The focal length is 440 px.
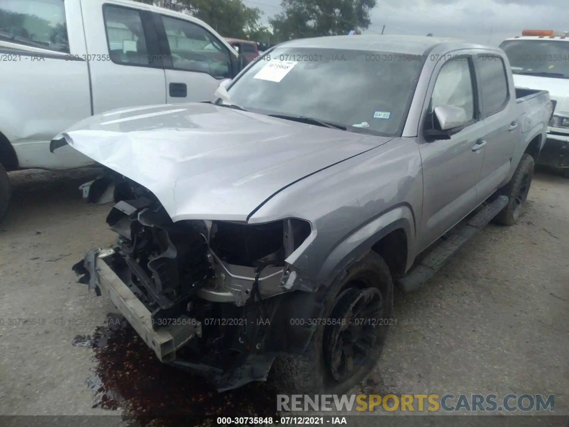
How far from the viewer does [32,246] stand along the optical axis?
374cm

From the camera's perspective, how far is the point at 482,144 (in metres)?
3.29

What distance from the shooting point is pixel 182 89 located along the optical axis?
4820 mm

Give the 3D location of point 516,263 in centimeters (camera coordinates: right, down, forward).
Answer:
(217, 47, 409)

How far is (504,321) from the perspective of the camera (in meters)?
3.19

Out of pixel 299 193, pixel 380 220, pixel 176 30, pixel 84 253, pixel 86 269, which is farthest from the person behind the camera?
pixel 176 30

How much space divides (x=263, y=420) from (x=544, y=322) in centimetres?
227

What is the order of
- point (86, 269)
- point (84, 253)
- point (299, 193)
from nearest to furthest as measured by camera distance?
point (299, 193), point (86, 269), point (84, 253)

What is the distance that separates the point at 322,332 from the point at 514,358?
151cm

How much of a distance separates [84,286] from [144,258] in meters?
1.30

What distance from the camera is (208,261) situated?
201 cm

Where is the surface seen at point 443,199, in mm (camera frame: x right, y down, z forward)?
(1054, -93, 2904)

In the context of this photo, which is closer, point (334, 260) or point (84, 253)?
point (334, 260)

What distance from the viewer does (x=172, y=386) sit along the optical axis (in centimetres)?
238

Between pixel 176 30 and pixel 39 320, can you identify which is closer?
pixel 39 320

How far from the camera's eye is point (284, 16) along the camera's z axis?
1356 inches

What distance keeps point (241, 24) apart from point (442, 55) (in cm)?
3751

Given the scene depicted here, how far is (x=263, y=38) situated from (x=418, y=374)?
31488 millimetres

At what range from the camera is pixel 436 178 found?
2715mm

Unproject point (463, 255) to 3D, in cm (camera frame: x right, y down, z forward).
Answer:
(171, 40, 419)

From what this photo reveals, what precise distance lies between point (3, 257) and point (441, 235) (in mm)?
3436

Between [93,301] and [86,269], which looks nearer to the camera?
[86,269]

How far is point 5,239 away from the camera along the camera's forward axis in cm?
383
